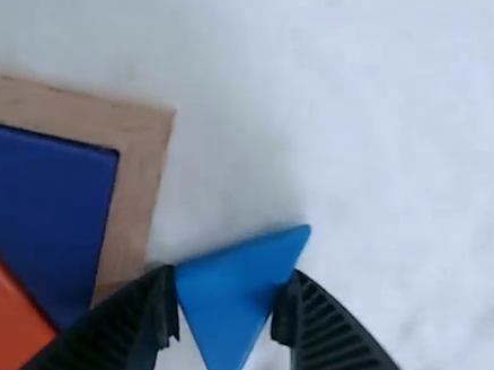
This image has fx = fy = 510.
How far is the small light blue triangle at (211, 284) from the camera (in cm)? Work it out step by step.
Physical span ≈ 2.4 cm
Edges: (175, 266), (268, 314)
Span in pixels = sqrt((268 - 175)^2 + (314 - 266)^2) = 105 px
Depth = focal length * physical span / span in pixels = 510 * 2.4 / 105 = 11.7 cm
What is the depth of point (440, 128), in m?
0.104
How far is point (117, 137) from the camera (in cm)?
9.7
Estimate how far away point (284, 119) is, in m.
0.104
